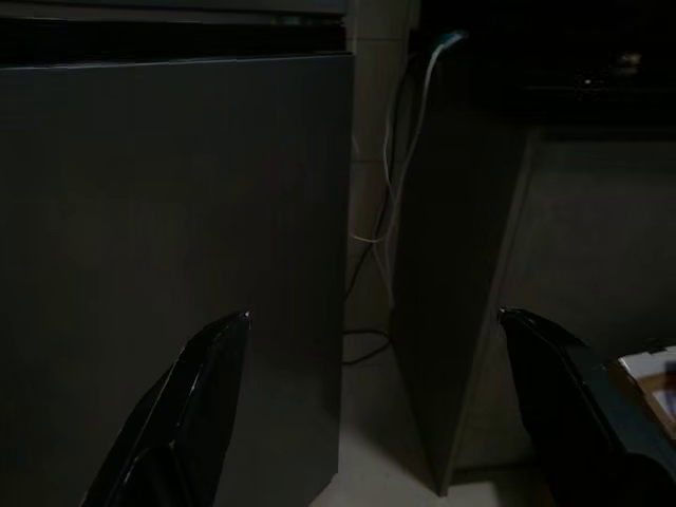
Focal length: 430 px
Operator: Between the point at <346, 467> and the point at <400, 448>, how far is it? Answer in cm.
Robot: Roughly 12.7 centimetres in a straight line.
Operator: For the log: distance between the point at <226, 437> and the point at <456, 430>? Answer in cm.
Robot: roughly 79.8 centimetres
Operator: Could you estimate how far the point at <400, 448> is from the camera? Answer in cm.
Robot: It's 94.8 centimetres away.
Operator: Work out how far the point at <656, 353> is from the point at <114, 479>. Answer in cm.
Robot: Best guess: 84.0 centimetres.
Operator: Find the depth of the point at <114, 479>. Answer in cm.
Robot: The depth is 6.6 centimetres.
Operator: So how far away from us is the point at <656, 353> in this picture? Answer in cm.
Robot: The point at <656, 353> sits about 69.0 centimetres away.
